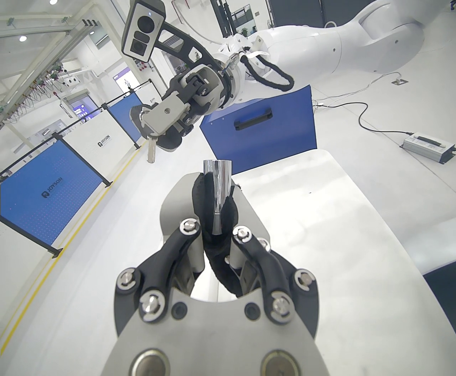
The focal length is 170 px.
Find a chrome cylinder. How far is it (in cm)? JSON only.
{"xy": [217, 178], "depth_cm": 11.9}
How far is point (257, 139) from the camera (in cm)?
67.4
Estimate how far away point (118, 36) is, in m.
3.627
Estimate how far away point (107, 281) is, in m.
1.445
